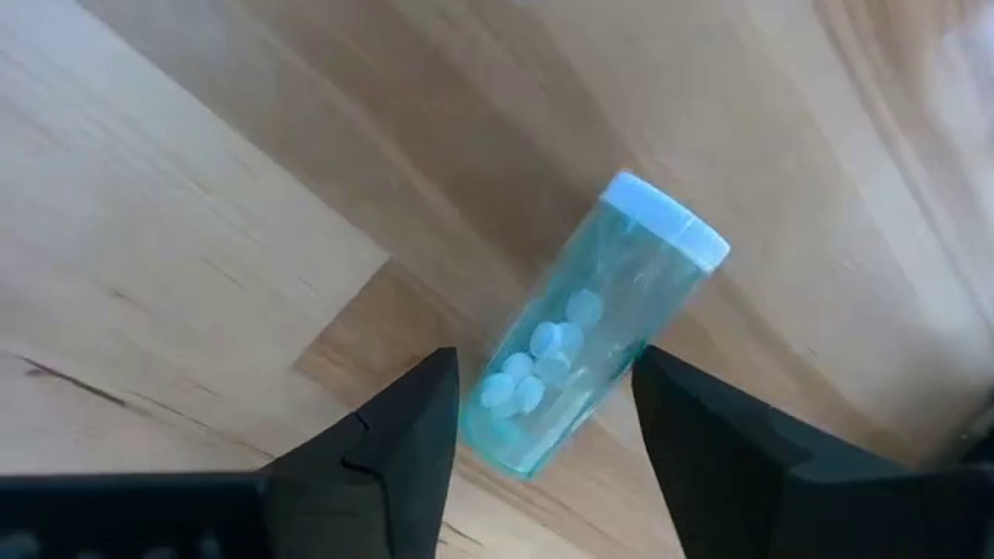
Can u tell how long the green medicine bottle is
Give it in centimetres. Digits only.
6.4
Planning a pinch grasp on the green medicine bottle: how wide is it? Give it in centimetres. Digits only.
2.4
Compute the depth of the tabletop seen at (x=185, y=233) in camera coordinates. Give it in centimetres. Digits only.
8.7
